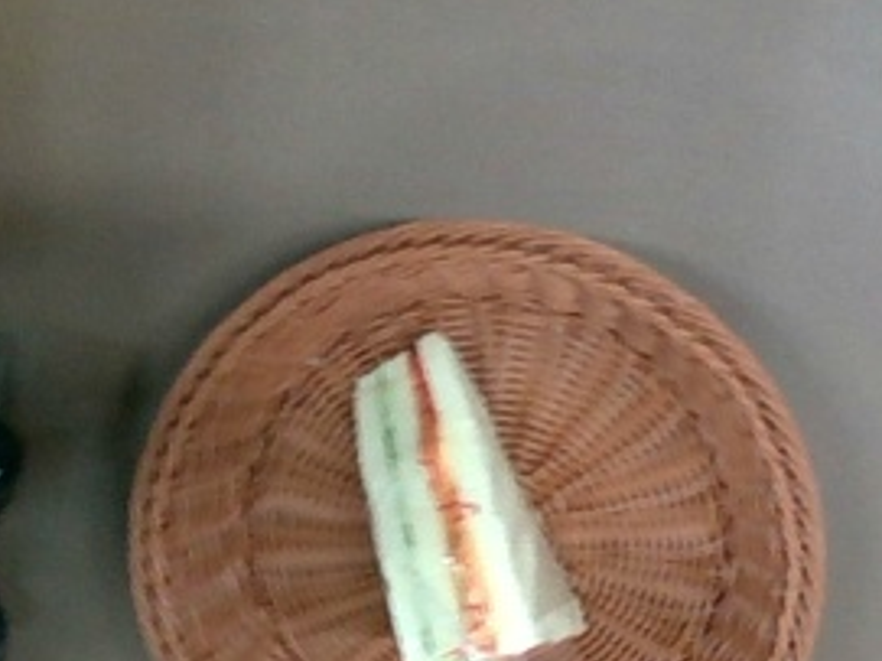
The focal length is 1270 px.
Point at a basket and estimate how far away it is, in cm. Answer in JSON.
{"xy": [265, 646], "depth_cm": 57.6}
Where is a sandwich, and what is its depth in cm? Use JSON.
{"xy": [450, 525], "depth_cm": 48.6}
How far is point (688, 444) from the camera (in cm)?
56.2
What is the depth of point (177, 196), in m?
0.555
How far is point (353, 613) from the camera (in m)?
0.578
